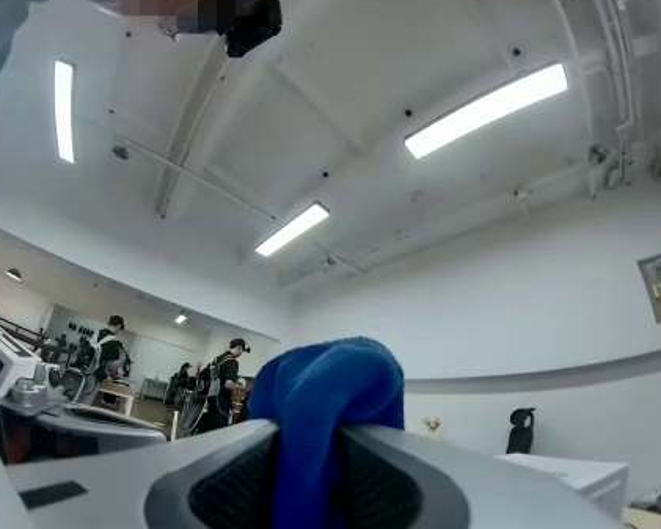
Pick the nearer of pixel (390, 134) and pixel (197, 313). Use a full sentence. The nearer to the camera, of pixel (390, 134) and pixel (197, 313), is pixel (390, 134).
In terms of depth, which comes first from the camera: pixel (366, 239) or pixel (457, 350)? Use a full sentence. Pixel (366, 239) and pixel (457, 350) differ in depth, and the closer of them is pixel (457, 350).
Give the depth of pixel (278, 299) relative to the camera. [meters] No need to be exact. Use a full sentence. The depth of pixel (278, 299) is 4.5 meters.
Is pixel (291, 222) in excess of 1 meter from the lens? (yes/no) yes
